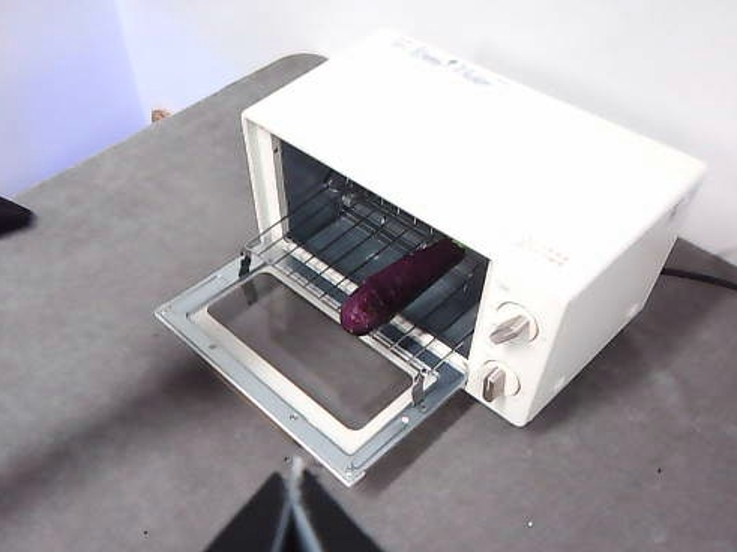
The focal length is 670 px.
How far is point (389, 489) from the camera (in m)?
0.62
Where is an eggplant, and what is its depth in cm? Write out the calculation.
Location: (391, 288)
Opposite edges: (386, 267), (412, 299)
Size in the image = √((412 − 386)² + (299 − 267)²) = 41 px
Actual size ≈ 3.7 cm
Distance from the camera = focal length × actual size / size in the image = 670 × 3.7 / 41 = 60.5 cm
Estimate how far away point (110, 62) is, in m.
1.54
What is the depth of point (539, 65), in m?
0.79
